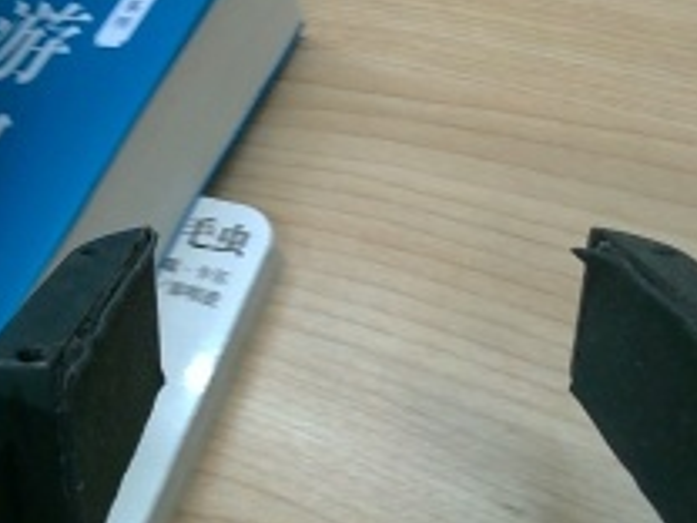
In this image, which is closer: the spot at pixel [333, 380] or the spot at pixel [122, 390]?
the spot at pixel [122, 390]
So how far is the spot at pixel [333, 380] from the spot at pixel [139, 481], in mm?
42 mm
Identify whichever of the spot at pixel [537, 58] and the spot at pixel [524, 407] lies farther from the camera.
the spot at pixel [537, 58]
